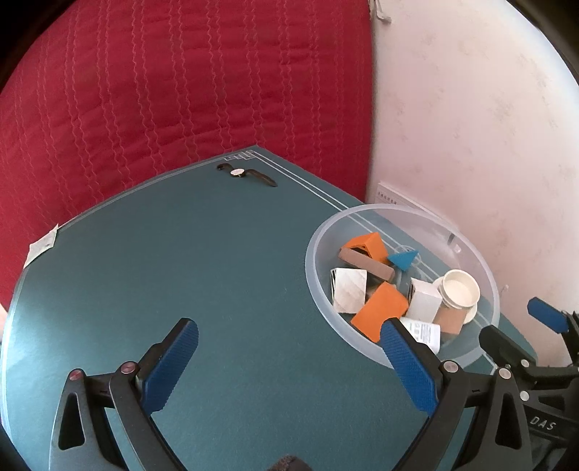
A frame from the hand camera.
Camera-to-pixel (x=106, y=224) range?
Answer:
Measured from the camera, pixel (x=106, y=224) is 338 mm away.
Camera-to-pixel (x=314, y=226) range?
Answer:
The distance between the lens and pixel (x=314, y=226) is 306 mm.
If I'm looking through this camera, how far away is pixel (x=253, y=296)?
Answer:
The depth of pixel (x=253, y=296) is 223 mm.
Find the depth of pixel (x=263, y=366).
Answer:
The distance from the camera to pixel (x=263, y=366) comes out to 169 mm.
